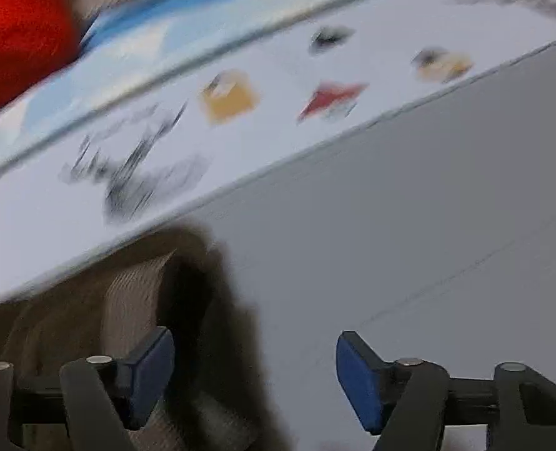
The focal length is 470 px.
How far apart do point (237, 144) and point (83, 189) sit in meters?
0.210

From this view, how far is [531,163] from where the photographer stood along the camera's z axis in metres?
0.360

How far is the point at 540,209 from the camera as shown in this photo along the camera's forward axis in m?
0.326

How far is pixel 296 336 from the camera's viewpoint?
1.054 ft

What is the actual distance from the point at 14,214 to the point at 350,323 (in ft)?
1.638

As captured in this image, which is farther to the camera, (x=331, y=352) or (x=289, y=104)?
(x=289, y=104)

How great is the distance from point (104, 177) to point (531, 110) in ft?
1.629

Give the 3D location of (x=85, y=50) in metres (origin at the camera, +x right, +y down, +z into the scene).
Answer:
(-0.442, -0.409, 0.964)

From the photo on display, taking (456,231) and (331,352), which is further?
(456,231)

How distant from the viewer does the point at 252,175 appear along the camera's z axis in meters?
0.465

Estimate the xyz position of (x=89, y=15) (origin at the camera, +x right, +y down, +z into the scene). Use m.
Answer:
(-0.593, -0.674, 1.293)

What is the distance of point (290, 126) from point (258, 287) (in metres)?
0.216

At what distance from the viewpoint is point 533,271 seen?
0.964 feet

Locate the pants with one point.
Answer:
[110, 309]

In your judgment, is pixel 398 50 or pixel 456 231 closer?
pixel 456 231

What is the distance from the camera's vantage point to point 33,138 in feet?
2.379

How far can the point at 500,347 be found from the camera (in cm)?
26.7

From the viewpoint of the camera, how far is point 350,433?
261 millimetres
